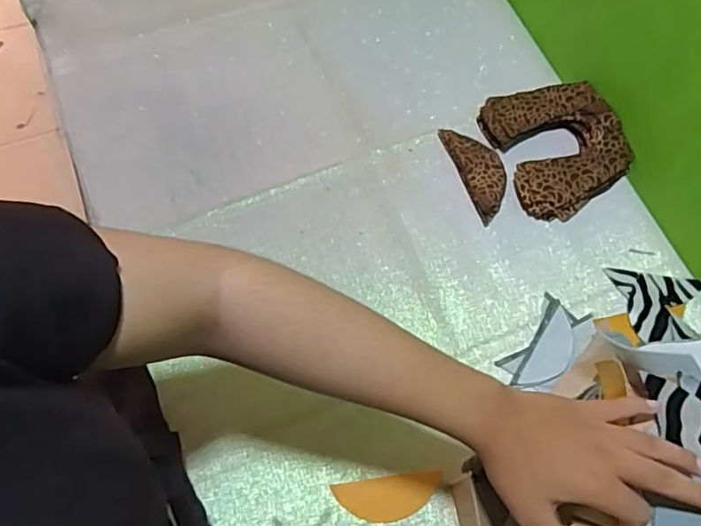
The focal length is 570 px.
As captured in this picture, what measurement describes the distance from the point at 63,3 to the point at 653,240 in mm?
792

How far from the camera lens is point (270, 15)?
2.539 ft

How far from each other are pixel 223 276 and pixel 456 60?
553 mm

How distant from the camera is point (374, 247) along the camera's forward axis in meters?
0.637

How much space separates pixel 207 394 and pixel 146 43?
47.0 cm

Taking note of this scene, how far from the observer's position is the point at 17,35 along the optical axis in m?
1.660

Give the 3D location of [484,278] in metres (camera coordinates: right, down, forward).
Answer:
(0.148, 0.017, 0.628)

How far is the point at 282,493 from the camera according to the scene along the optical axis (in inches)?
21.02

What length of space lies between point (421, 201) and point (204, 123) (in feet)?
0.918

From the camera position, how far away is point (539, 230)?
653 mm

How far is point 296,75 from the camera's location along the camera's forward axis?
0.734 meters

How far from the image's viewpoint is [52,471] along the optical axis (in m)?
0.238

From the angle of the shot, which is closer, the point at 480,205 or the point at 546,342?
the point at 546,342

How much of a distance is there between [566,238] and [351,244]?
0.802 ft

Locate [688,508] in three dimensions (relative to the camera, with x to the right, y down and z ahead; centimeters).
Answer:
(22.0, 16.0, 36.9)

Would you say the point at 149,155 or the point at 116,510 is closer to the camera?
the point at 116,510

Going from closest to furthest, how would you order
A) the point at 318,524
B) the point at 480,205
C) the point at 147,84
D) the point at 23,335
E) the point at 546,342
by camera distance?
the point at 23,335 → the point at 318,524 → the point at 546,342 → the point at 480,205 → the point at 147,84

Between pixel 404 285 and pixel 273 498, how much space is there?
0.821 feet

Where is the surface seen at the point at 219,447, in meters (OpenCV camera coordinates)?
(-0.125, 0.177, 0.546)

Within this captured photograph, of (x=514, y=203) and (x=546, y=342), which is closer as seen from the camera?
(x=546, y=342)

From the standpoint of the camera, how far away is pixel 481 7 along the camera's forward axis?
0.801 metres

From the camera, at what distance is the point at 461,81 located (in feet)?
2.433

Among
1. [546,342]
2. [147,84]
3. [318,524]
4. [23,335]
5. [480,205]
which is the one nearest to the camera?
[23,335]
